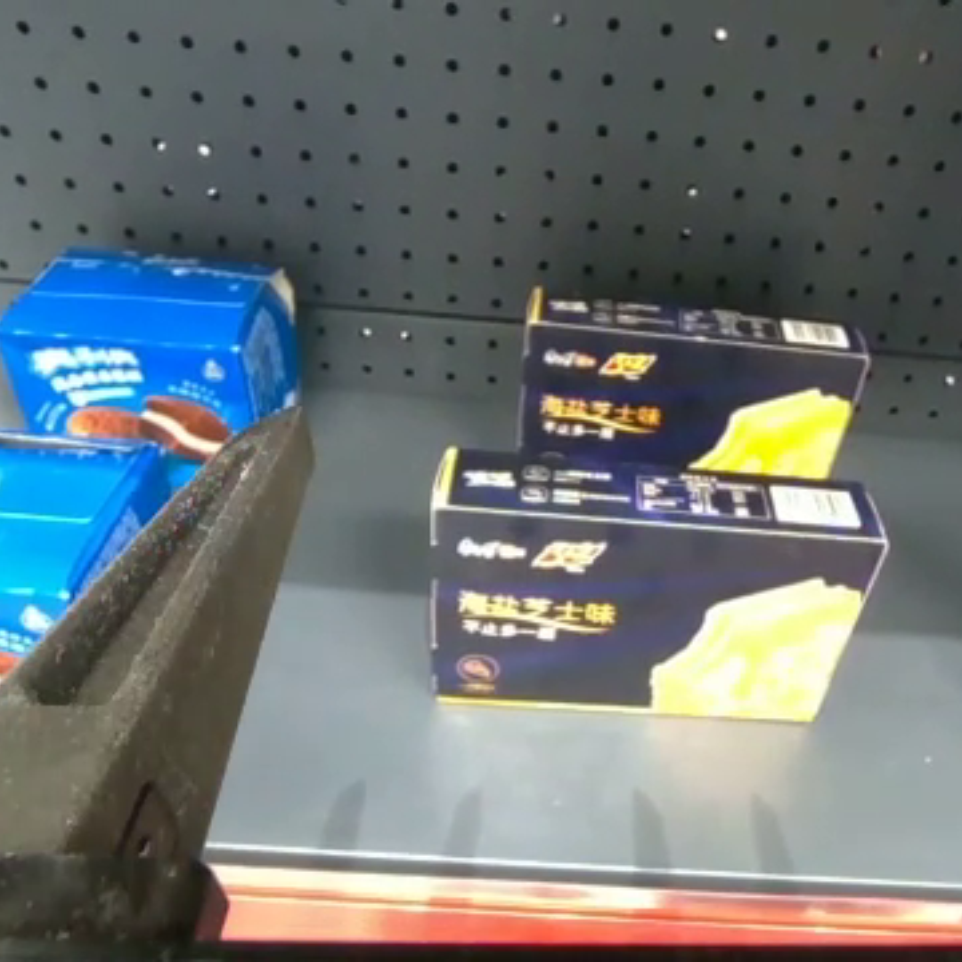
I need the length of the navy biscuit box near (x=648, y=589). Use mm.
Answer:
approximately 159mm
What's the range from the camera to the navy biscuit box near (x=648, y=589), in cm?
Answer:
approximately 31.8cm
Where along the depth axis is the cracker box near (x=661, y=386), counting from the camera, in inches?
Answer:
approximately 16.2in
